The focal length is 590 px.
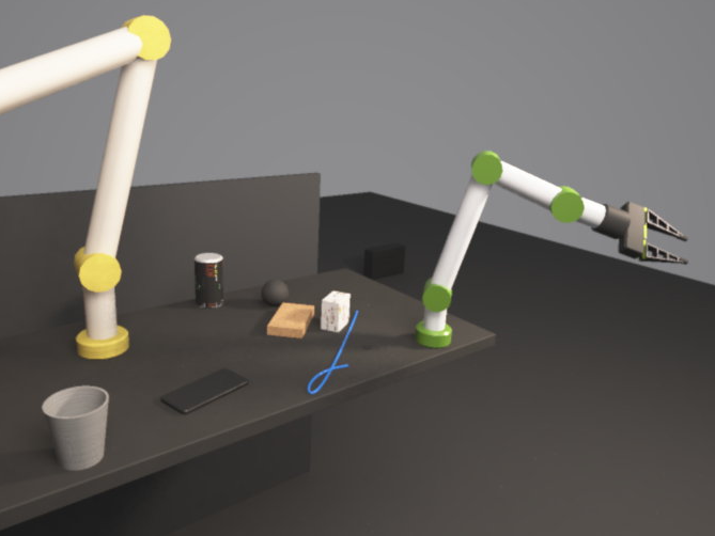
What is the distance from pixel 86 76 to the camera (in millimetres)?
936

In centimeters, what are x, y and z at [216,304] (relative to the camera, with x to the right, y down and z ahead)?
(-33.9, 8.9, 140.9)

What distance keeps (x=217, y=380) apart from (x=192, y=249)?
2.018 ft

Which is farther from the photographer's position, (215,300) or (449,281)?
(215,300)

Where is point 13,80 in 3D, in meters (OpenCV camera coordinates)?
(-0.499, -0.271, 0.833)

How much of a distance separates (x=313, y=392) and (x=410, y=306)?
496mm

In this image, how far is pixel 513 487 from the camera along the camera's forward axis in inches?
83.60

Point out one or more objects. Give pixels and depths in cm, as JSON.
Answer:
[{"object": "can", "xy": [208, 280], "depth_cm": 138.1}, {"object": "box", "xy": [335, 311], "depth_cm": 130.7}]

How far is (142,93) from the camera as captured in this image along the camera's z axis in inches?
41.27

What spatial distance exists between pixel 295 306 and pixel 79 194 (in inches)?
22.60

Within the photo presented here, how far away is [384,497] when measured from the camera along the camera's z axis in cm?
203.1

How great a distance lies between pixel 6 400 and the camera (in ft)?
3.219

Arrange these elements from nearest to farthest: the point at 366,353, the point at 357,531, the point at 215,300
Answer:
the point at 366,353
the point at 215,300
the point at 357,531

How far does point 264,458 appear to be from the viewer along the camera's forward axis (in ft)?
6.488

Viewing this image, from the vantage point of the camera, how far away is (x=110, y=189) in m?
1.067

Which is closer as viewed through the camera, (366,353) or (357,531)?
(366,353)

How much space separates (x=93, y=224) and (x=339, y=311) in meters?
0.533

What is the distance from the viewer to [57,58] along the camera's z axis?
2.921 ft
